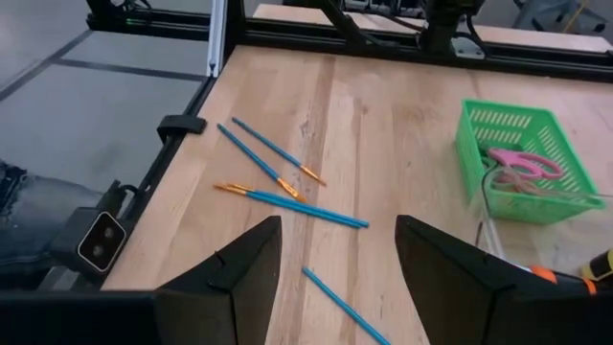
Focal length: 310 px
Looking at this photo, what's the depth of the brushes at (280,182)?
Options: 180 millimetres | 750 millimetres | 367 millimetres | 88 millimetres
367 millimetres
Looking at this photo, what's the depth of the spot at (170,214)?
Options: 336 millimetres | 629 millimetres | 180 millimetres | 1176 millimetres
336 millimetres
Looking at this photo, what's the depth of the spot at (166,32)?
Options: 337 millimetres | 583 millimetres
583 millimetres
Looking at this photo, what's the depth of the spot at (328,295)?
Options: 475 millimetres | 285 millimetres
285 millimetres
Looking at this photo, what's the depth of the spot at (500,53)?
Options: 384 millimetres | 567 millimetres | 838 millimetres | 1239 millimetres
567 millimetres
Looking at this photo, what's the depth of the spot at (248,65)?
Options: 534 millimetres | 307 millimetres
534 millimetres
